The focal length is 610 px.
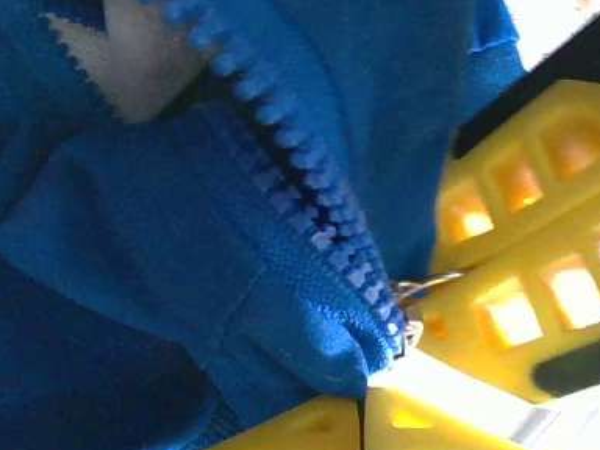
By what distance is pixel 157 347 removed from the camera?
0.11 meters

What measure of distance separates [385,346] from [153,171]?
4.5 centimetres

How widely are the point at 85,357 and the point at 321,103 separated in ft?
0.21

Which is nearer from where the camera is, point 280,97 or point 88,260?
point 280,97

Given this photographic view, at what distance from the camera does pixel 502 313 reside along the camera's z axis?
102 millimetres

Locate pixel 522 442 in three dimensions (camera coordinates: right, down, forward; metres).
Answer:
(0.086, 0.084, 0.231)

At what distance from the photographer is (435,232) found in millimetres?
108

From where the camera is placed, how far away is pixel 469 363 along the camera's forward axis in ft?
0.34

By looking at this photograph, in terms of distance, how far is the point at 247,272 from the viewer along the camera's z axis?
3.51 inches

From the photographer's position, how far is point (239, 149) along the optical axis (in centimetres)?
9.1

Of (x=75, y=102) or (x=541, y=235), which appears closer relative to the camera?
(x=541, y=235)

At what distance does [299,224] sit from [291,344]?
0.02m

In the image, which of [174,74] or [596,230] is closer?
[596,230]

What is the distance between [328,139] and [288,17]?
0.057 ft

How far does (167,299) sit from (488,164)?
0.06 metres

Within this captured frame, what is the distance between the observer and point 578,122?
0.301 feet

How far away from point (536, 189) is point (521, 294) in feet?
0.06

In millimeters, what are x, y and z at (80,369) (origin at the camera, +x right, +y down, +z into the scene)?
(-39, 26, 114)

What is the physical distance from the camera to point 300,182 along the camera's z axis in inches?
3.48

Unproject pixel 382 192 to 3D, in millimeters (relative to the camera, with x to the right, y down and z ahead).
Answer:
(13, -5, 98)

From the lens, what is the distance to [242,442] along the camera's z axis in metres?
0.08
